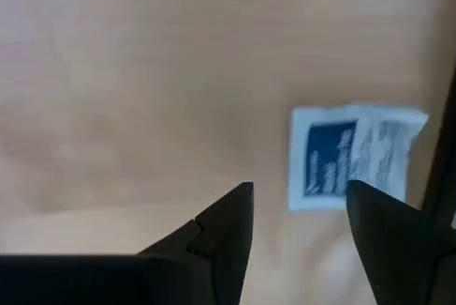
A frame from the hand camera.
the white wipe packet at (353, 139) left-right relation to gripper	Right.
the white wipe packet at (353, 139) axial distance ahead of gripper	0.021m.
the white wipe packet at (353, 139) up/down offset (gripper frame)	Up 0.012m.
